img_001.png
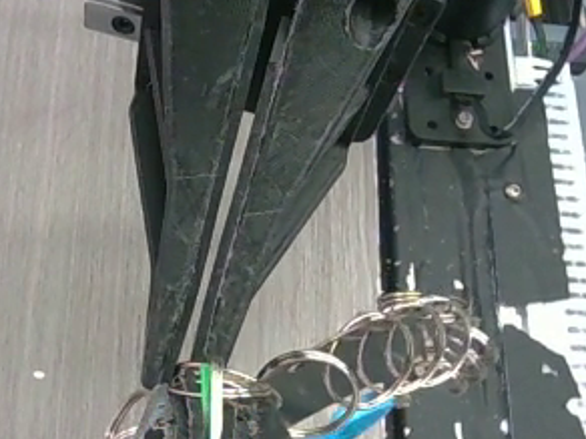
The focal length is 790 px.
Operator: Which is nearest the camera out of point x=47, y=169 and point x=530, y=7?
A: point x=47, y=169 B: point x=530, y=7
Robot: A: point x=47, y=169
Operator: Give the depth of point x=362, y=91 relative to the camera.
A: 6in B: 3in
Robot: A: 6in
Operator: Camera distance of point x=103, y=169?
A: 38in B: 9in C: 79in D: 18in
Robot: D: 18in
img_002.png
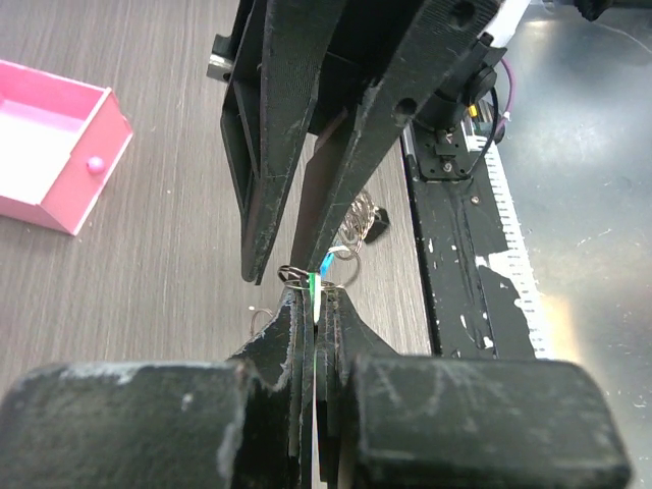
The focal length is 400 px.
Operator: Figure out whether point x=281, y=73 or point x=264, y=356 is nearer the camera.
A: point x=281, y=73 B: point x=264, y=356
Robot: B: point x=264, y=356
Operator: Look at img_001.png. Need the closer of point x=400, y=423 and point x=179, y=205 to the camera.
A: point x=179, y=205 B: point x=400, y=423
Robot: A: point x=179, y=205
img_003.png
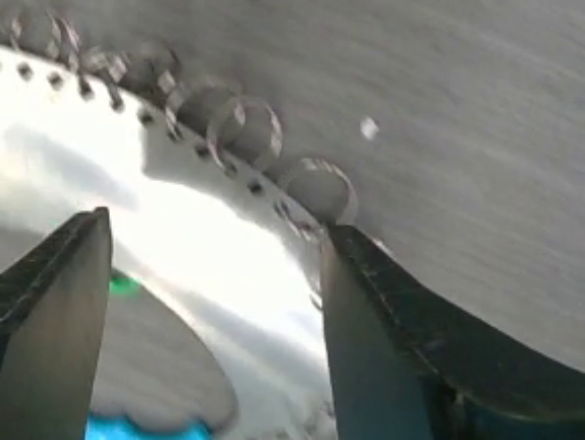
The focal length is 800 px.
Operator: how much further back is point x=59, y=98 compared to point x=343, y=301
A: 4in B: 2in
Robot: A: 4in
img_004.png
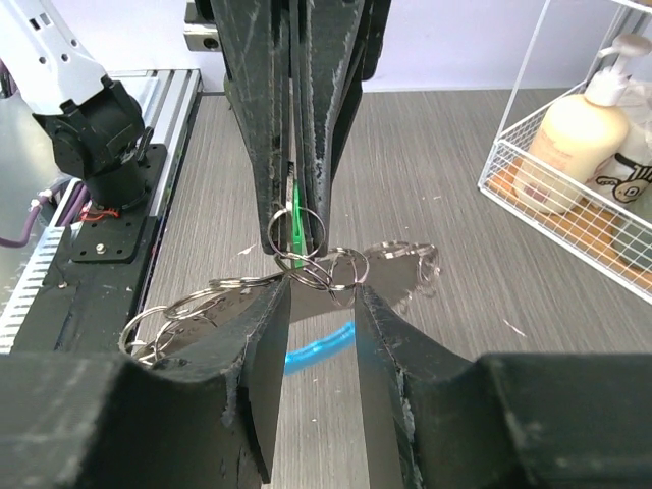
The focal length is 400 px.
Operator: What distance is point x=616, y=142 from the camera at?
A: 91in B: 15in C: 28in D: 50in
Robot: B: 15in
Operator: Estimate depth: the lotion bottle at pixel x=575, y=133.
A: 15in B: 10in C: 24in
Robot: A: 15in
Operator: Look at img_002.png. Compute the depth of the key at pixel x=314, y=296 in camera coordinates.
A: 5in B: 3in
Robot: A: 5in
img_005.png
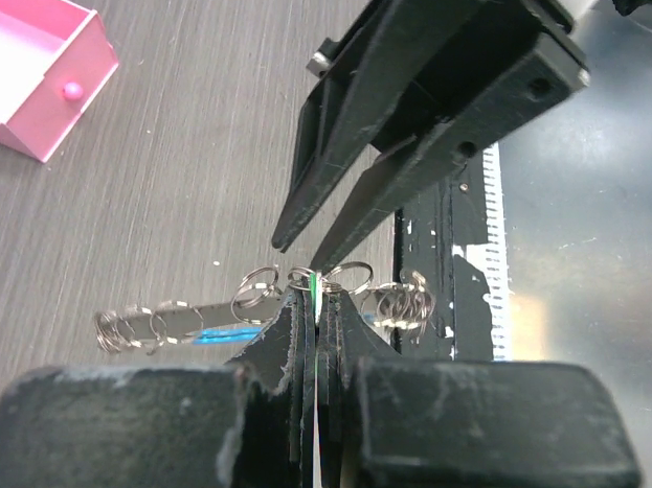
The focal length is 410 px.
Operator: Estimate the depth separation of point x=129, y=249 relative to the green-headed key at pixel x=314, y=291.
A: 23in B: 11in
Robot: B: 11in
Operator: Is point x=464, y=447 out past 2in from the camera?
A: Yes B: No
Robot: B: No
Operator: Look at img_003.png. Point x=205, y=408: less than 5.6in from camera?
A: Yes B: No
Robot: B: No
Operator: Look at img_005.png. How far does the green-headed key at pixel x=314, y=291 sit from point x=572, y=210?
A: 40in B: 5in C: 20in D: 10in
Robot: C: 20in
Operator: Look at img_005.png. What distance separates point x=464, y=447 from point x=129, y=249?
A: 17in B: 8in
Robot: A: 17in
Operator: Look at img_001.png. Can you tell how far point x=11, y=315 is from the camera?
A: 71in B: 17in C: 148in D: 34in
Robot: B: 17in
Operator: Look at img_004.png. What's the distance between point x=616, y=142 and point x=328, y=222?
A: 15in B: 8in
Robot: A: 15in
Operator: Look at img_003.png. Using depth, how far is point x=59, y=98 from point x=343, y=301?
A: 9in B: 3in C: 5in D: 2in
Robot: C: 5in
